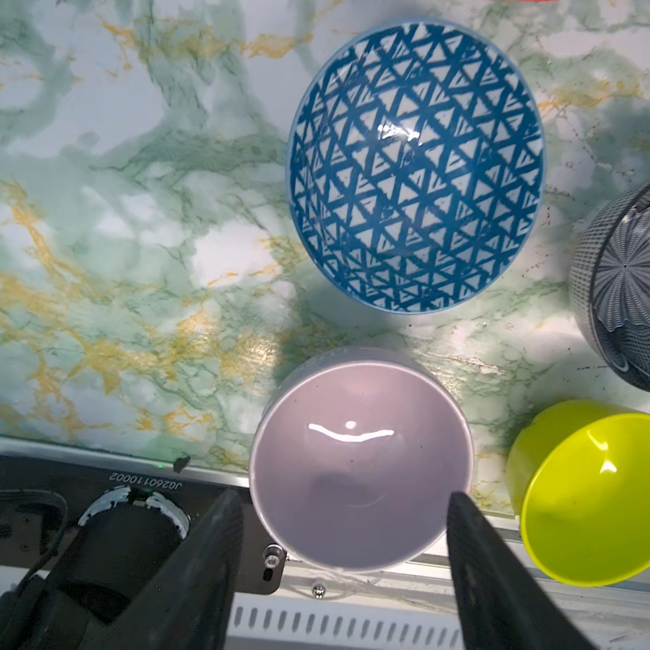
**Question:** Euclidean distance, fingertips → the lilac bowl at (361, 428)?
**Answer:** Approximately 158 mm.

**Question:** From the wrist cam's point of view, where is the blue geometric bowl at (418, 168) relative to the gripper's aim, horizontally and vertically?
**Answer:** Move 46 mm right and 60 mm up to align with the blue geometric bowl at (418, 168).

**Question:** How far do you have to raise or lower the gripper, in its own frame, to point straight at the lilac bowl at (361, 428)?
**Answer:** The TCP, moving up or down in the end effector's frame to center on the lilac bowl at (361, 428), needs to go 94 mm down.

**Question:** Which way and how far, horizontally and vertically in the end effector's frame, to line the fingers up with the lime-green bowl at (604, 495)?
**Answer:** The in-plane displacement from the gripper axis to the lime-green bowl at (604, 495) amounts to 192 mm right and 144 mm down.

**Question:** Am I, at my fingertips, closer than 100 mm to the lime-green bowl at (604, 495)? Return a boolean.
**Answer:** False

